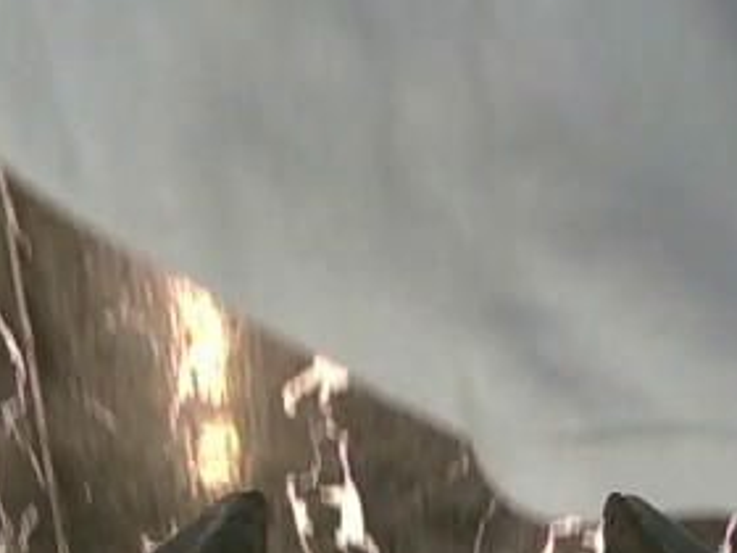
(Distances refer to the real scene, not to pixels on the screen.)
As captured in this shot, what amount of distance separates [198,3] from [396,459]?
4.43 inches

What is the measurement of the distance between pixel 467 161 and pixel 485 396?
0.052 metres

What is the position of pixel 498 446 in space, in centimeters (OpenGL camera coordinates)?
(3.0, -3.9, -23.4)

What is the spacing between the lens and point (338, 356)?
23.8 cm

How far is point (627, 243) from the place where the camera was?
0.698 ft

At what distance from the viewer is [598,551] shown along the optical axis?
0.249m

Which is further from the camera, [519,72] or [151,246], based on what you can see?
[151,246]

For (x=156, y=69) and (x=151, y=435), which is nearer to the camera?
(x=156, y=69)

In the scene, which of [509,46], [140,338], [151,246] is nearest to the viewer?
[509,46]

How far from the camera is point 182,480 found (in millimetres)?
262

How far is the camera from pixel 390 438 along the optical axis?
24.9cm

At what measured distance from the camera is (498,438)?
23.3 cm

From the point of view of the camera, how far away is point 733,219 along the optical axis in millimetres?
210

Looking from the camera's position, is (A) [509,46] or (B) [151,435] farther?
(B) [151,435]

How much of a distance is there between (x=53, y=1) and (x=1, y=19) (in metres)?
0.013

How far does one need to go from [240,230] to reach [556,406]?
79mm

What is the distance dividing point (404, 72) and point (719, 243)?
74mm

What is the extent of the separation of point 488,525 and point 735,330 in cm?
7.9

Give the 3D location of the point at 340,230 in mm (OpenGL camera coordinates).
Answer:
(-6, 9, -222)

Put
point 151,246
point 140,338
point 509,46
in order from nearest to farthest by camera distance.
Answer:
point 509,46 < point 151,246 < point 140,338

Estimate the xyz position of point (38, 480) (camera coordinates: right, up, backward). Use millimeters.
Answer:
(-85, -53, -269)

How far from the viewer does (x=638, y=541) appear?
12.0 centimetres

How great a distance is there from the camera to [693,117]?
0.680 ft
